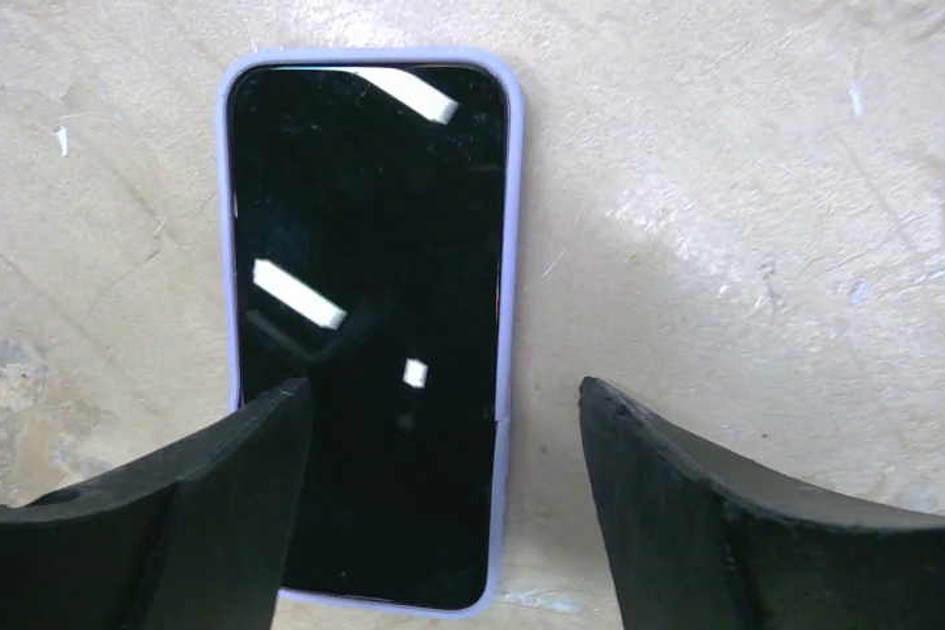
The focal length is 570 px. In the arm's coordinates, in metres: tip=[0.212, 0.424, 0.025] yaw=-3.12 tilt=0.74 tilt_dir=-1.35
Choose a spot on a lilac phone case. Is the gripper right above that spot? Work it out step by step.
Lilac phone case: at (307, 55)
Where the gripper would land: (441, 422)
Error right in the image ≈ -0.031 m
Error up in the image ≈ 0.092 m
Image right, in the arm's axes = (cos(yaw), sin(yaw)) = (cos(-3.12), sin(-3.12)) = (-1.000, -0.022)
Image up, in the arm's axes = (-sin(yaw), cos(yaw)) = (0.022, -1.000)
Move = error right × image right + error up × image up = -0.031 × (-1.000, -0.022) + 0.092 × (0.022, -1.000) = (0.033, -0.091) m
Target = tip + move = (0.212, 0.424) + (0.033, -0.091) = (0.245, 0.333) m
Distance to move = √(0.033² + (-0.091)²) = 0.097 m
Lined up (within 0.02 m)? 0.097 ≥ 0.02, so no
